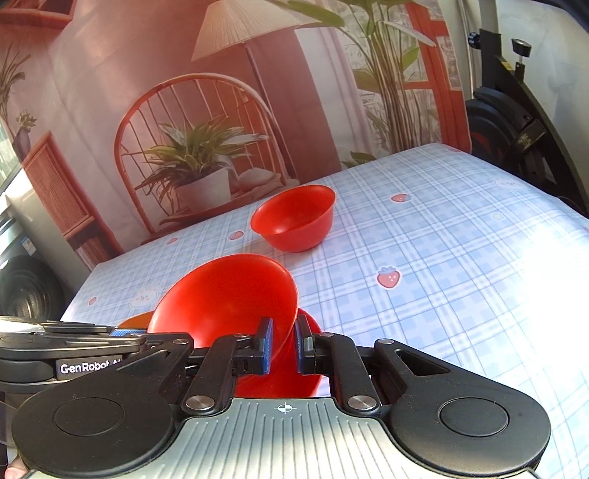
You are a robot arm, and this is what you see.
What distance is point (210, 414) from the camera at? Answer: About 53 mm.
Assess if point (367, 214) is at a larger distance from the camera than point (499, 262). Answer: Yes.
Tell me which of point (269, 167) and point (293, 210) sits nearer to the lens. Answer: Point (293, 210).
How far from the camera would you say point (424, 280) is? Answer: About 250 mm.
